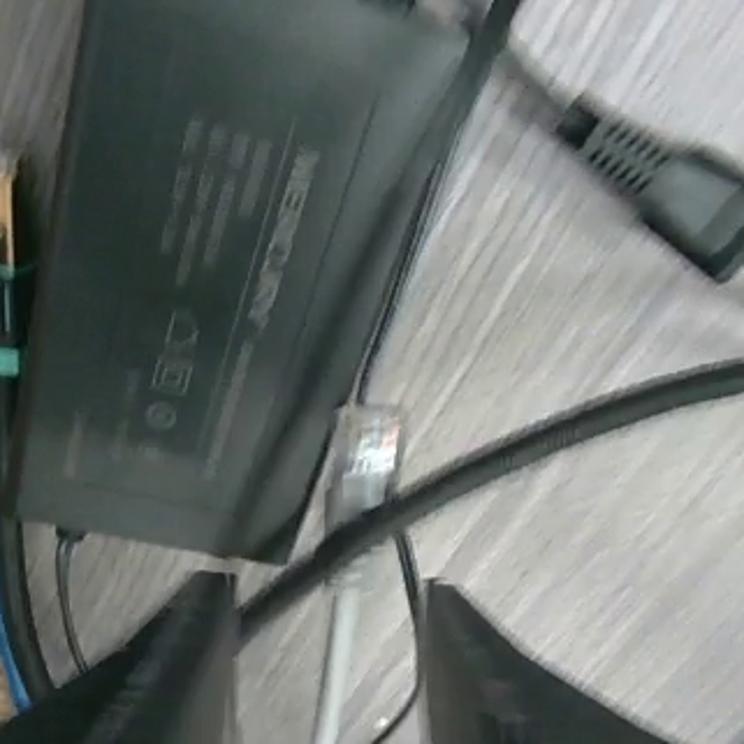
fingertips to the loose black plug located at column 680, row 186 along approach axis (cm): 8.0
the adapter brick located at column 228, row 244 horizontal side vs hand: left
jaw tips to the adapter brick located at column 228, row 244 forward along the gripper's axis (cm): 4.7
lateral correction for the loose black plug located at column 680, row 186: right
